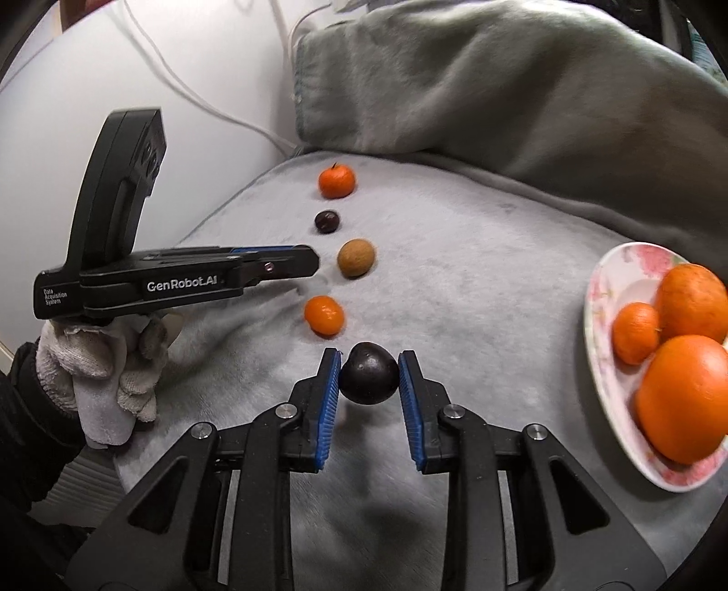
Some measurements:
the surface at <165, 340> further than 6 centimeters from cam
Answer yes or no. Yes
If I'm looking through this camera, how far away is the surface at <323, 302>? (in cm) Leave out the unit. 18.0
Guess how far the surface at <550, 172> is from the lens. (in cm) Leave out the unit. 21.5
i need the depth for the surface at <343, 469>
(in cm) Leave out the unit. 12.1
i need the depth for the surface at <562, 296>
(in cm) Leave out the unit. 16.0
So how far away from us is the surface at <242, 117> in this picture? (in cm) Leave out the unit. 32.4
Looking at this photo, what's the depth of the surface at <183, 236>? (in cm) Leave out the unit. 33.1
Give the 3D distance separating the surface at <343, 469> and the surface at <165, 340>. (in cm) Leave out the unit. 12.8
